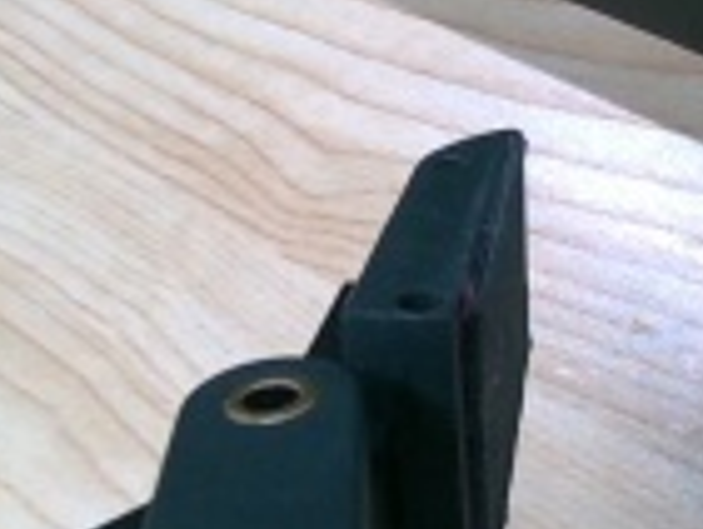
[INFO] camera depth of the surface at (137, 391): 17.2cm
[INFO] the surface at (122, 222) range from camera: 19.2cm
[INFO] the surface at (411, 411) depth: 7.9cm
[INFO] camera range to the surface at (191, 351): 17.2cm
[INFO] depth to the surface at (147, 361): 17.5cm
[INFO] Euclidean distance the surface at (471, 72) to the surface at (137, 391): 7.1cm
